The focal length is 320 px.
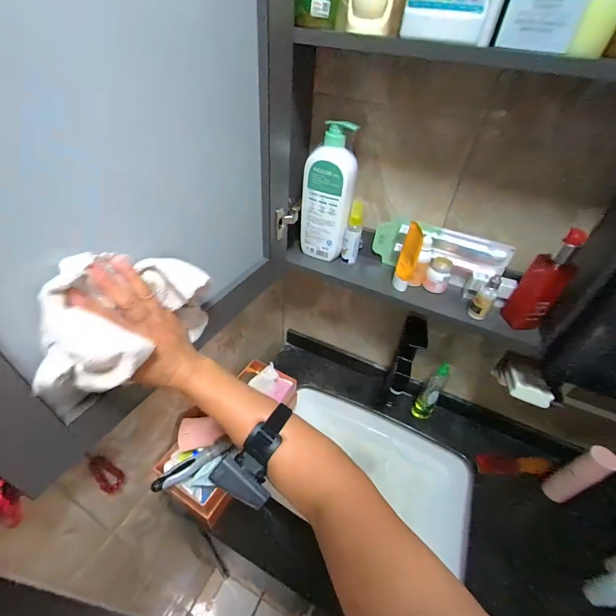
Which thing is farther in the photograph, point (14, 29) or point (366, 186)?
point (366, 186)

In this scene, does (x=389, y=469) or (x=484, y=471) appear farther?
(x=389, y=469)

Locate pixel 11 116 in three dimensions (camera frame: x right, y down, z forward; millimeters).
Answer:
(-306, -198, 327)

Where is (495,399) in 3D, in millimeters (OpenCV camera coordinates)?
(402, 196, 679)

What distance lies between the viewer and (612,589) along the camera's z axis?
541mm

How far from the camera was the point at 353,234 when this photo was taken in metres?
0.61

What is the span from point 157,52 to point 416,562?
596 millimetres

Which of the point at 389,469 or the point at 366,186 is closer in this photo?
the point at 366,186

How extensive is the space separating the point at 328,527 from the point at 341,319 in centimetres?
60.3

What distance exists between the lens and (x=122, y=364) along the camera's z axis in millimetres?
306

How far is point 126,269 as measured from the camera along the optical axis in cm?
33.1

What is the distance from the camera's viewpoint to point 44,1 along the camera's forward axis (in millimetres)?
311

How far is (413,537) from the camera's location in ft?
0.97

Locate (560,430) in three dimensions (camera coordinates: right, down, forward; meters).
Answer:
(0.450, 0.218, 0.566)

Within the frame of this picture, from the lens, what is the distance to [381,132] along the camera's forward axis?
1.897 ft

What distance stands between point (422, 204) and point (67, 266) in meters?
0.55

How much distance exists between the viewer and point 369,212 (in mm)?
637

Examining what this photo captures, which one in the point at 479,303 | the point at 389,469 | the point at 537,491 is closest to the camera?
the point at 479,303

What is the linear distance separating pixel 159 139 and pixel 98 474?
48.6 cm

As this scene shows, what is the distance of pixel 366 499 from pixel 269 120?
0.49m

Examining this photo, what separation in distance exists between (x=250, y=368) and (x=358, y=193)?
482 mm

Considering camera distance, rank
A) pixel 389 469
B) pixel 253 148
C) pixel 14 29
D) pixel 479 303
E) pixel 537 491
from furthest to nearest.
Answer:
1. pixel 389 469
2. pixel 537 491
3. pixel 479 303
4. pixel 253 148
5. pixel 14 29

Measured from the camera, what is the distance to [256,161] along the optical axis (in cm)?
47.9
